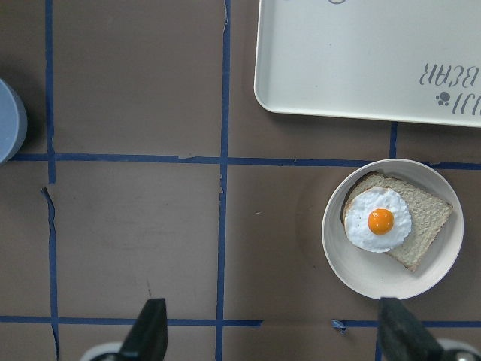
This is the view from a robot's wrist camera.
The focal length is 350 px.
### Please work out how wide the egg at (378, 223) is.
9.3 centimetres

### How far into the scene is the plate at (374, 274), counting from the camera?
50.9 centimetres

